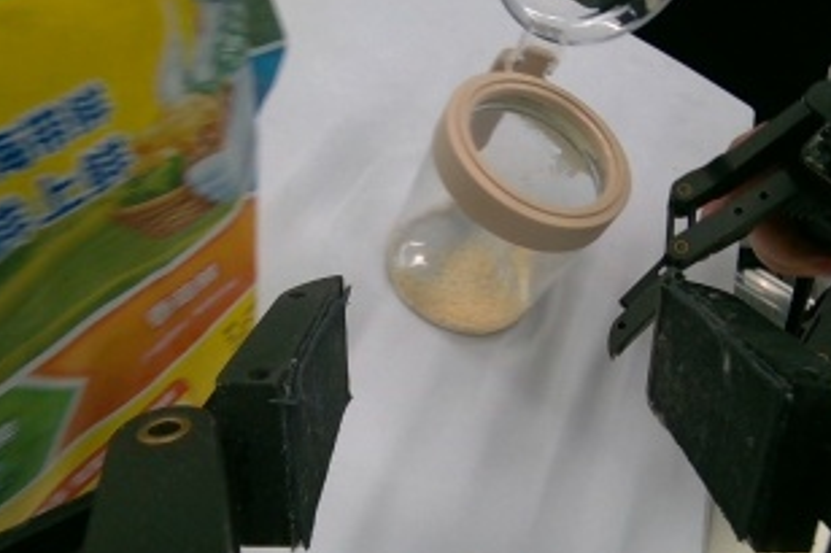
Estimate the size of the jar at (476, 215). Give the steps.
Real span ≈ 11.8 cm
Endpoints: (399, 297), (584, 104)
Apparent span = √((584 - 399)² + (297 - 104)²) = 267 px
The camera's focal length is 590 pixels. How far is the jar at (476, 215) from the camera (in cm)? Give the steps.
Distance = focal length × real span / apparent span = 590 × 11.8 / 267 = 26.1 cm
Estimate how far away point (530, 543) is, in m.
0.247
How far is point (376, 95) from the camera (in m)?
0.343
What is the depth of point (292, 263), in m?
0.272
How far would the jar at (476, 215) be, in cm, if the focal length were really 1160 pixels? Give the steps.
Distance = focal length × real span / apparent span = 1160 × 11.8 / 267 = 51.3 cm
